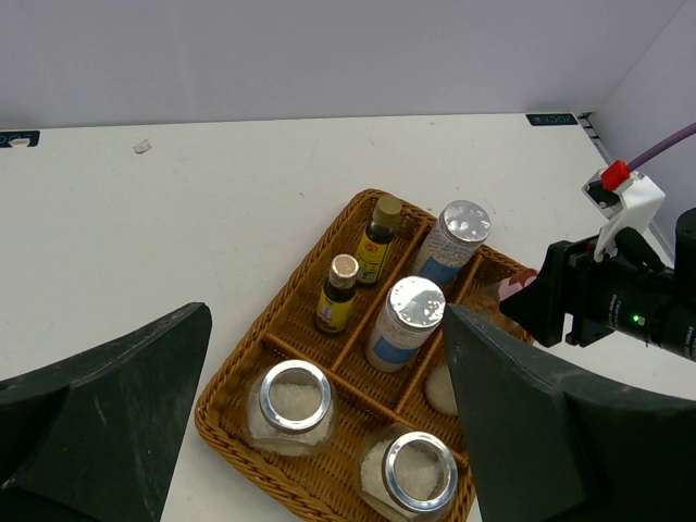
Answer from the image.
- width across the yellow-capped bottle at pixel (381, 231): 1.3 inches
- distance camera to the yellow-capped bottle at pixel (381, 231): 19.5 inches
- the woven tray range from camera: 18.2 inches
